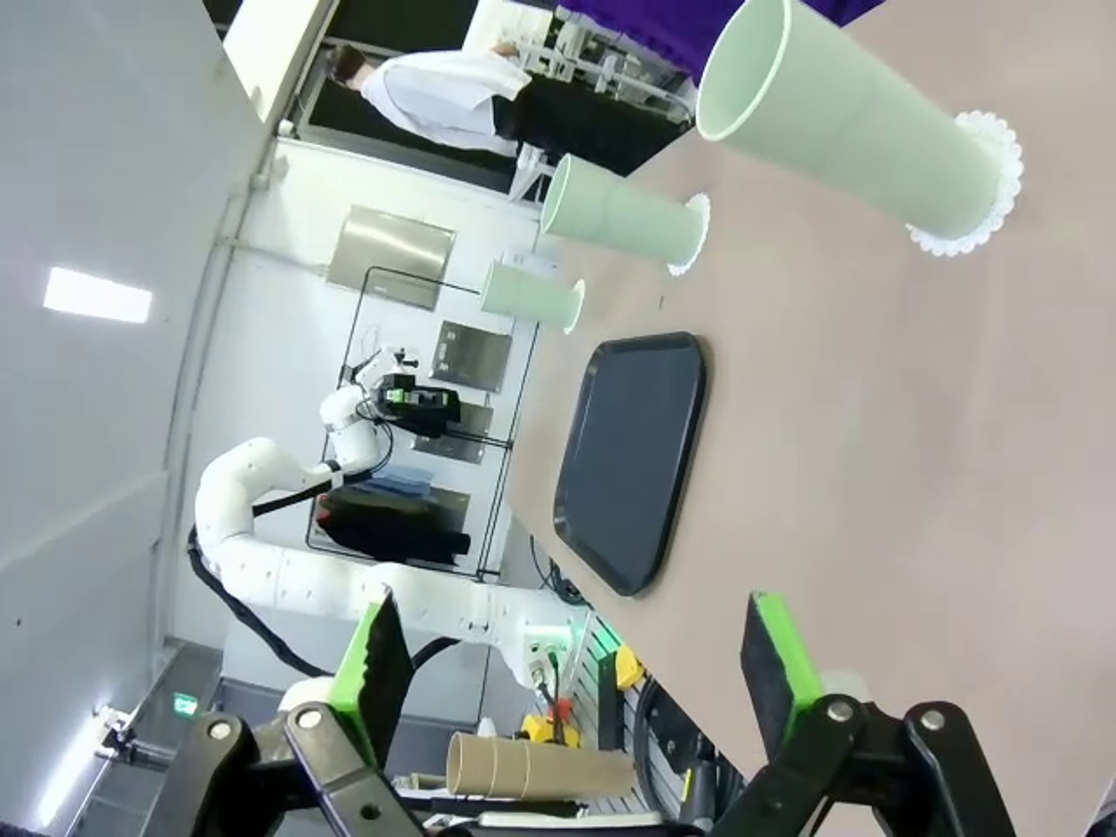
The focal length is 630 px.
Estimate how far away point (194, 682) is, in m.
3.915
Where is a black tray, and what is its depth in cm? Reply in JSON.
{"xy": [625, 462], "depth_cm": 69.7}
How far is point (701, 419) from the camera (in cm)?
55.9
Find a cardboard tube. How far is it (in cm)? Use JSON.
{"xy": [501, 768], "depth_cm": 73.1}
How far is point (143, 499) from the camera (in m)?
3.252
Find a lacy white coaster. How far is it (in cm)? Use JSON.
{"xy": [989, 129], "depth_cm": 27.7}
